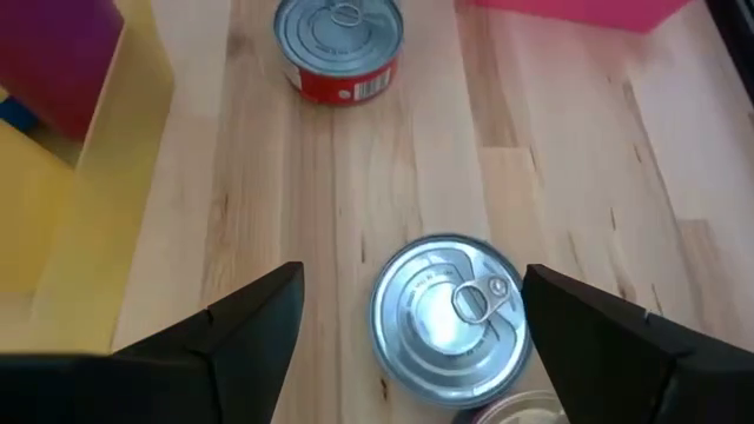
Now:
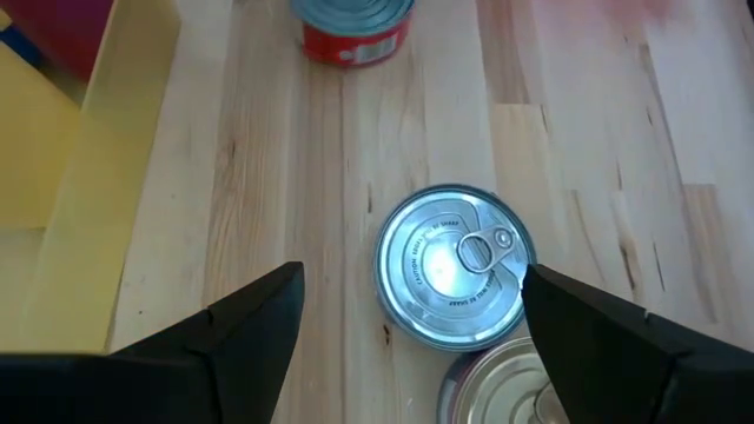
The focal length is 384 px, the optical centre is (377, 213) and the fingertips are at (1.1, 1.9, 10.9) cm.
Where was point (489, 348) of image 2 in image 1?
[489, 403]
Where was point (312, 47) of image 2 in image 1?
[309, 90]
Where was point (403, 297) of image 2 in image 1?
[399, 350]
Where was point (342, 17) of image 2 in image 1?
[335, 60]
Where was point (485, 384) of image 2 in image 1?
out of view
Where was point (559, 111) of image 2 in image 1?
[548, 153]
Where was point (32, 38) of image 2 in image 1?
[29, 105]
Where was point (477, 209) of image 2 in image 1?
[471, 258]
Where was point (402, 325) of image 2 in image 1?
[399, 380]
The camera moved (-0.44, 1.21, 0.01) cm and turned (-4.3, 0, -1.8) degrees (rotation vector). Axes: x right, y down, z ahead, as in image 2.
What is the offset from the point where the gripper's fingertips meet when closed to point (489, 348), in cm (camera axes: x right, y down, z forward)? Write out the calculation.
Same point in image 1: (489, 403)
Lens distortion: small
Without the rotation = (489, 403) rotated by (4.3, 0, 1.8) degrees = (480, 372)
Shift in y = 372 − 348 = 24 px
Pixels from centre = 372 − 213 = 159 px
Depth = (focal length × move down − pixels from centre × move ahead) ÷ shift = (384 × 1.21 − 159 × 0.01) ÷ 24 = (464.64 − 1.59) ÷ 24 = 463.05 ÷ 24 = 19.3 cm
Right of the camera = (x − centre x) × depth ÷ focal length = (489 − 377) × 19.3 ÷ 384 = 5.6 cm
Down from the camera = (y − centre y) × depth ÷ focal length = (348 − 213) × 19.3 ÷ 384 = 6.8 cm
From the fingertips = (right, down, depth) − fingertips = (5.6, 6.8, 19.3) − (1.1, 1.9, 10.9) = (4.5, 4.9, 8.4) cm
Between the fingers? no
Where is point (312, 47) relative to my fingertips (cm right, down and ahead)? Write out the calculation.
Same point in image 1: (309, 90)
Lens distortion: small
Without the rotation = (309, 90) rotated by (4.3, 0, 1.8) degrees = (312, 55)
Shift in y = 55 − 47 = 8 px, too small to triangulate
Depth ≈ 24.7 cm
Right of the camera = (x − centre x) × depth ÷ focal length = (312 − 377) × 24.7 ÷ 384 = -4.2 cm
Down from the camera = (y − centre y) × depth ÷ focal length = (47 − 213) × 24.7 ÷ 384 = -10.7 cm
From the fingertips = (right, down, depth) − fingertips = (-4.2, -10.7, 24.7) − (1.1, 1.9, 10.9) = (-5.3, -12.6, 13.8) cm
Between the fingers? no
